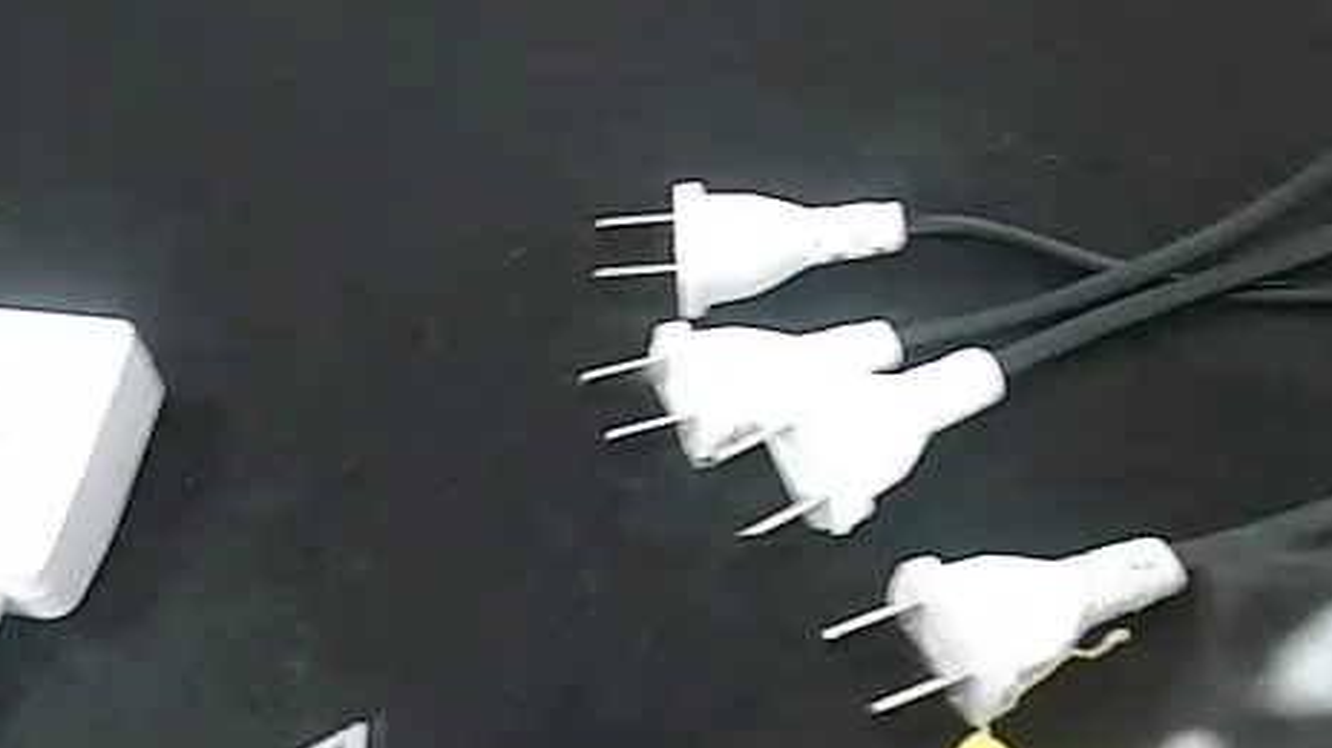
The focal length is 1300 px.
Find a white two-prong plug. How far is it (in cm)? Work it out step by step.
Location: (855, 444)
Edge pixels: (751, 537), (960, 351)
Size in pixels = sqrt((960 - 751)**2 + (537 - 351)**2) = 280 px
Actual size ~ 5.1 cm
Distance from the camera = focal length * actual size / size in pixels = 1300 * 5.1 / 280 = 23.7 cm
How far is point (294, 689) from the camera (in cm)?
21.8
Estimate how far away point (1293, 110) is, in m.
0.273
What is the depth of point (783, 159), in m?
0.280
